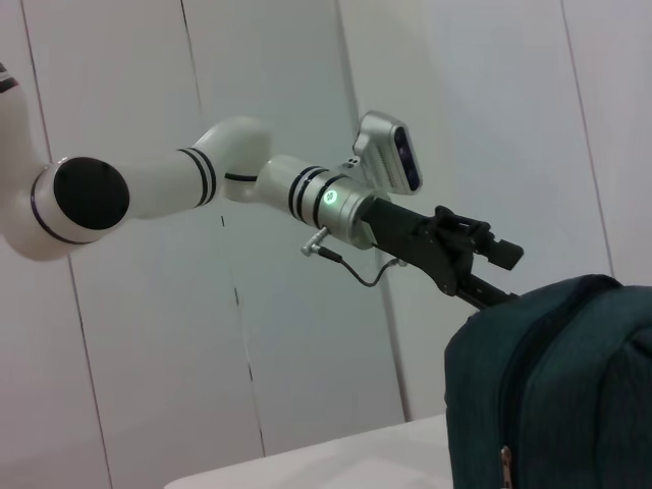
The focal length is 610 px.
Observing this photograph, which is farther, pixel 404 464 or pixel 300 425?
pixel 300 425

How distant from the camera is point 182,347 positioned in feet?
4.82

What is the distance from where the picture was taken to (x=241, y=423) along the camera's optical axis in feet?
4.92

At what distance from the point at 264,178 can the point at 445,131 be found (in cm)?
53.7

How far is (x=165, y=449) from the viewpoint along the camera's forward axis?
1.46 meters

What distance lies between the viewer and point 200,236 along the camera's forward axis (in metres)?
1.48

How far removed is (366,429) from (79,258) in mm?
805

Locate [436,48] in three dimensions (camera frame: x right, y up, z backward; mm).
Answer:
(183, 348, -1092)

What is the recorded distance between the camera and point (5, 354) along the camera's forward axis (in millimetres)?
1387

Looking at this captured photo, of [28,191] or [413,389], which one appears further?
[413,389]

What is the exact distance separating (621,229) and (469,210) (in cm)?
37.1

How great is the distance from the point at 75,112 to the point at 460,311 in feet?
3.17

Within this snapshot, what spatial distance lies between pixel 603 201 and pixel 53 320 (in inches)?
46.53

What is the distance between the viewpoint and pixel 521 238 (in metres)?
0.94

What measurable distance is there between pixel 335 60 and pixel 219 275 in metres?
0.60

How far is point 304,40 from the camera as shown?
4.987 feet

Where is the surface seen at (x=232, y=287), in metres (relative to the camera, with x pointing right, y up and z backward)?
(-0.242, -0.101, -1.494)

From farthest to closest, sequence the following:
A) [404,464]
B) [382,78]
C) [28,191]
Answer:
[382,78] > [404,464] > [28,191]

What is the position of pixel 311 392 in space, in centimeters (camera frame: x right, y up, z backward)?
(-5.3, -36.5, -153.6)

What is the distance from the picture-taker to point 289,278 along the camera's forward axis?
1527 millimetres

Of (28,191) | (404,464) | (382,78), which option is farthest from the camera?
(382,78)

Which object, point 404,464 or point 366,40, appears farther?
point 366,40

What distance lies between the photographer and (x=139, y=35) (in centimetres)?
144.8
